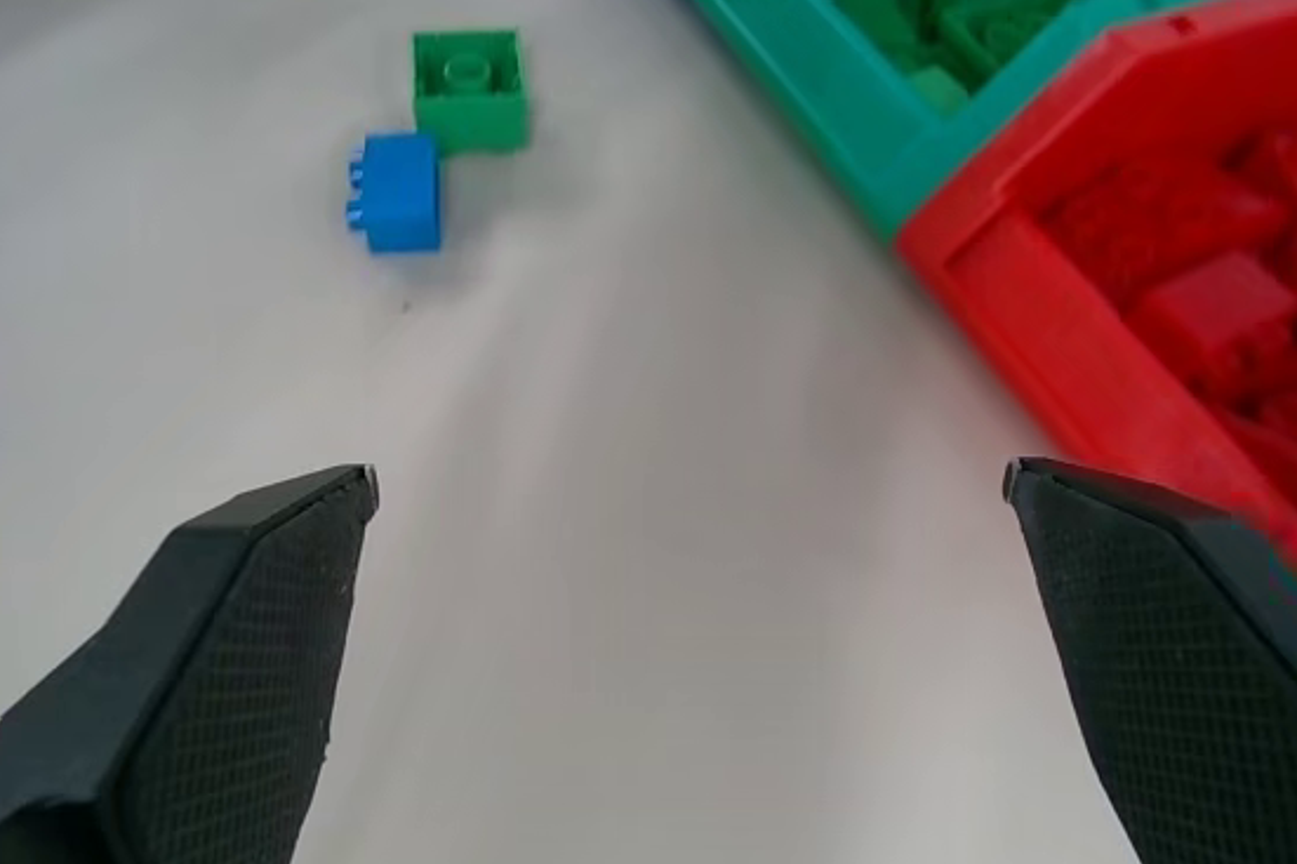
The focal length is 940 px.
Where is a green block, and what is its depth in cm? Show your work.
Location: (469, 74)
Edges: (468, 34), (473, 152)
Size in pixels = sqrt((473 - 468)^2 + (152 - 34)^2) = 118 px
True size ≈ 3.4 cm
Depth = focal length * true size / size in pixels = 940 * 3.4 / 118 = 27.1 cm
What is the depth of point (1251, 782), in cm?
6.5
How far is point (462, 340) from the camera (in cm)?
24.1
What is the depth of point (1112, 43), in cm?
20.9
